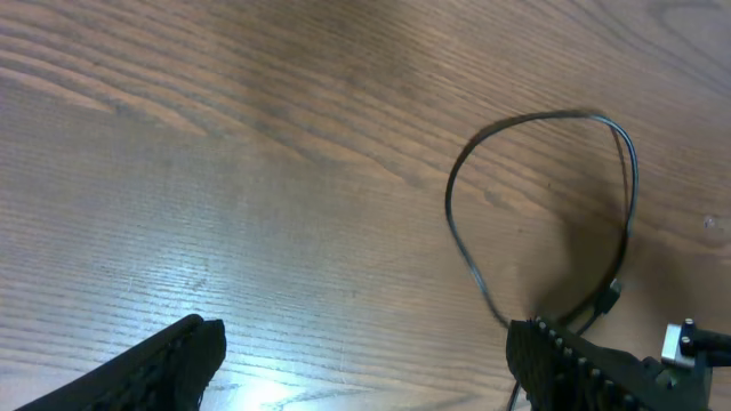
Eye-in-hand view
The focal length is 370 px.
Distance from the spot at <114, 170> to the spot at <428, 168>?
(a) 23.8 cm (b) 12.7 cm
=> a
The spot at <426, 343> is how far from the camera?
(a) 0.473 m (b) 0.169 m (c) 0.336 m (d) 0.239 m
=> c
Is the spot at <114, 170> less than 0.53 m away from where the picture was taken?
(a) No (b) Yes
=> b
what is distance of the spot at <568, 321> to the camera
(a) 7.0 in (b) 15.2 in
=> b
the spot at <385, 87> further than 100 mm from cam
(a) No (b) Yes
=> b
